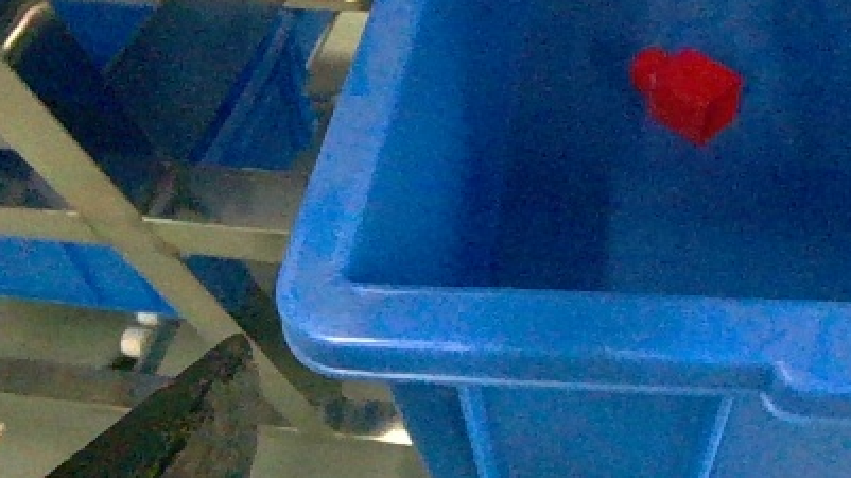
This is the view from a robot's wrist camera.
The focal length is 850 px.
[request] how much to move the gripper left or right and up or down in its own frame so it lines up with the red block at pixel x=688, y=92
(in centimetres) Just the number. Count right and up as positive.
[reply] (+7, -12)
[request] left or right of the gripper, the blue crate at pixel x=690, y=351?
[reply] right
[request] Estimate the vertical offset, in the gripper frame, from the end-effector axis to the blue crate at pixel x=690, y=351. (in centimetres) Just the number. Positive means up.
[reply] -6
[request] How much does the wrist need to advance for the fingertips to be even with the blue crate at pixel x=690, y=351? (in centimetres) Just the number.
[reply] 7
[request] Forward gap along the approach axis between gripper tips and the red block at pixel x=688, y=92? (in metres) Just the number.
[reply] 0.34
